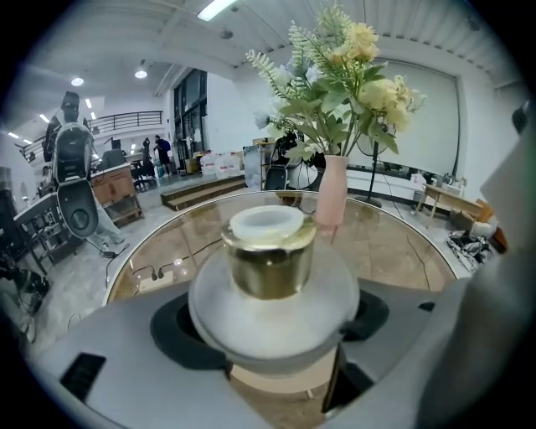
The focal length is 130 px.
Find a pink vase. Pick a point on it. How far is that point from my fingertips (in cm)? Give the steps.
Where the fingertips would meet: pixel (278, 271), depth ≈ 11.0 cm
Pink vase: pixel (332, 192), depth ≈ 21.0 cm
Ahead = object depth - fingertip depth = 21.0 - 11.0 = 10.0 cm
Right of the fingertips ≈ 10.5 cm
Down from the fingertips ≈ -9.0 cm
Distance = √(ahead² + right² + down²) = √(10.0² + 10.5² + (-9.0)²) = 17.1 cm
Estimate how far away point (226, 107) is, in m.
2.623
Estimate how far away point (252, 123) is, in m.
2.484
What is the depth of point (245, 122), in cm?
255.4
